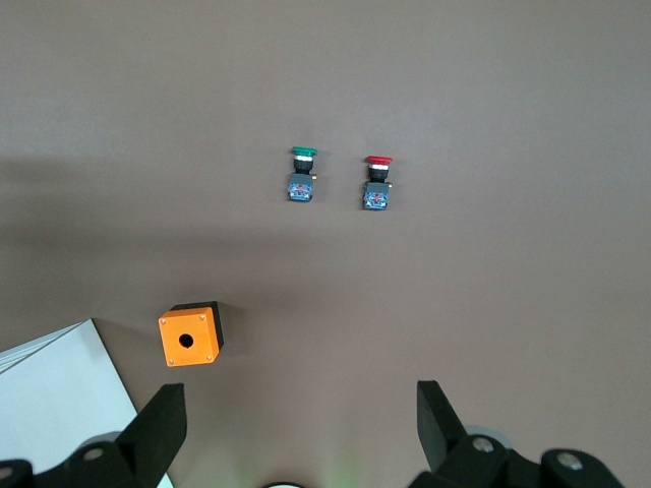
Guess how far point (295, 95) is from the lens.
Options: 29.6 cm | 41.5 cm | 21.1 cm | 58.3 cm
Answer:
58.3 cm
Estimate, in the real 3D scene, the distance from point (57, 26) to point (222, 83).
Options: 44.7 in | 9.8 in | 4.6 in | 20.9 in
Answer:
9.8 in
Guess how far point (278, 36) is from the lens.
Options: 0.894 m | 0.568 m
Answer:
0.568 m
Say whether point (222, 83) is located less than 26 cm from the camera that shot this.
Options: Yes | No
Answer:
No
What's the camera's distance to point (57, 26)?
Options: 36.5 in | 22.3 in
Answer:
22.3 in
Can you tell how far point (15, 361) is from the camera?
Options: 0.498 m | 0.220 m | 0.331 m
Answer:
0.498 m
